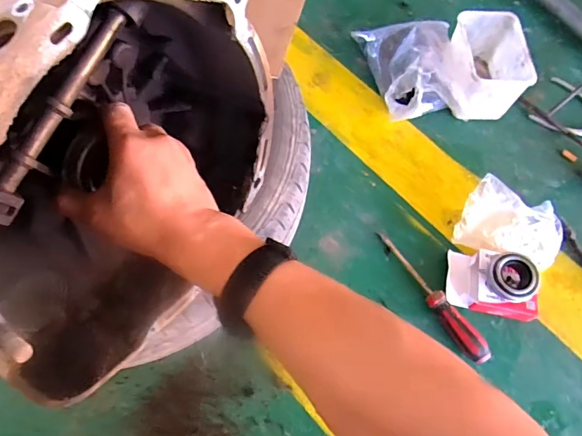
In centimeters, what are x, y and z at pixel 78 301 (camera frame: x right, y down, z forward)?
(-20.2, 7.9, 40.8)

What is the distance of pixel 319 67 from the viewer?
0.801 metres

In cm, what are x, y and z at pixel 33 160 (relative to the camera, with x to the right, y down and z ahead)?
(-18.8, -4.2, 31.3)

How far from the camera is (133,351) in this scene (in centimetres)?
38.9

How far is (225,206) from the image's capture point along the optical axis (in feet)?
1.539

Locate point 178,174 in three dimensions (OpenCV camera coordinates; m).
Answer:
(-0.084, -0.033, 0.322)

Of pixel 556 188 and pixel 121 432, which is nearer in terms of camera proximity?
pixel 121 432

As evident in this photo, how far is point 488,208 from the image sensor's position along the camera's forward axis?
0.638 metres

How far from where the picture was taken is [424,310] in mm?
604

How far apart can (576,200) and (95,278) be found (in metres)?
0.725

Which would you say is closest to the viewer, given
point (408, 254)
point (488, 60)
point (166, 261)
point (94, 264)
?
point (166, 261)

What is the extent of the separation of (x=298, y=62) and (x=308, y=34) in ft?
0.214

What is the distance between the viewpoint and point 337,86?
789mm

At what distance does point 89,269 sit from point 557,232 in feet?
2.088

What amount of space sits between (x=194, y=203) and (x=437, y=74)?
515 mm

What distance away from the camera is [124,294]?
1.399 feet

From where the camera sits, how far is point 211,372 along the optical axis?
0.564 m

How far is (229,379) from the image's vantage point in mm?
558

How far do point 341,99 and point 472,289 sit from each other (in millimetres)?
393

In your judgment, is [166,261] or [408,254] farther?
[408,254]

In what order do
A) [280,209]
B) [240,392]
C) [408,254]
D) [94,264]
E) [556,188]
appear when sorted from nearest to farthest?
[94,264] → [280,209] → [240,392] → [408,254] → [556,188]

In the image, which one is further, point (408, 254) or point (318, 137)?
point (318, 137)

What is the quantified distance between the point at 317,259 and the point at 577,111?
54.2cm
